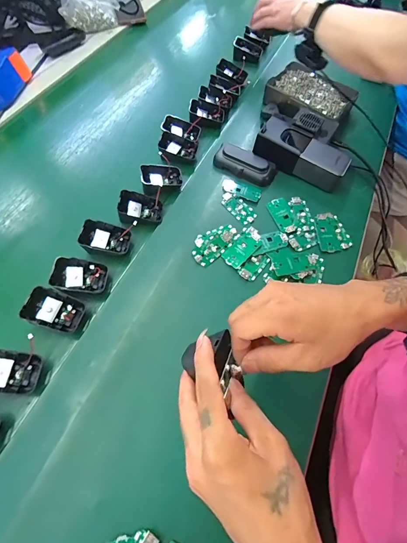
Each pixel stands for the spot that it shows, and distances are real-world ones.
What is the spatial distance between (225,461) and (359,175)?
50.1cm

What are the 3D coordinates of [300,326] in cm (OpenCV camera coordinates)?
(7.9, 4.1, 26.7)

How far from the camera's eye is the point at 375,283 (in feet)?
1.005

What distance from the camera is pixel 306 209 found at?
20.04 inches

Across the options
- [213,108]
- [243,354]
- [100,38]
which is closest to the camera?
[243,354]

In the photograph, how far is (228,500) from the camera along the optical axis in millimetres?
238

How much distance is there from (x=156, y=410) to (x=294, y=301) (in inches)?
9.03

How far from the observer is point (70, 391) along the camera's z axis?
0.403 m

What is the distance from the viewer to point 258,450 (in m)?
0.257

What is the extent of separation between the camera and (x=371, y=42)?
419mm

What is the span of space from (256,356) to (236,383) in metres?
0.029

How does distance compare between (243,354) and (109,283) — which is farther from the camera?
(109,283)

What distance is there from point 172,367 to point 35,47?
0.800m

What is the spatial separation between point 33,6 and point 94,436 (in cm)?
94.8

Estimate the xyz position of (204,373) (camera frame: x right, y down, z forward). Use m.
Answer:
(0.002, 0.074, 0.265)

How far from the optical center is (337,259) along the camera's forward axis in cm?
48.0

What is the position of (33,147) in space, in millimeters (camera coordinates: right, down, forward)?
(-389, -292, 719)

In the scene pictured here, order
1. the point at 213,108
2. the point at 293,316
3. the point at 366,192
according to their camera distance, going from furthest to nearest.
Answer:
the point at 213,108 > the point at 366,192 > the point at 293,316

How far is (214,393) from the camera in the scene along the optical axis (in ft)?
0.846

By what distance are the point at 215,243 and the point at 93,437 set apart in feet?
0.895

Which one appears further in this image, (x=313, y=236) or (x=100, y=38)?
(x=100, y=38)

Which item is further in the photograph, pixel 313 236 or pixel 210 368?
pixel 313 236

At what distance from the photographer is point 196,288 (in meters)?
0.450
